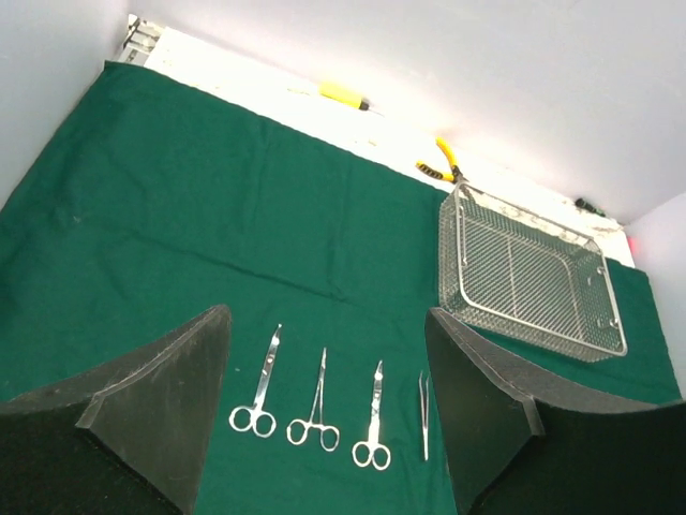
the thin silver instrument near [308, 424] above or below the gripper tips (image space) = Below.
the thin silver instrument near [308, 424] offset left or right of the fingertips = Left 40 millimetres.
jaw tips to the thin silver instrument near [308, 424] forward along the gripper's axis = 97 millimetres.
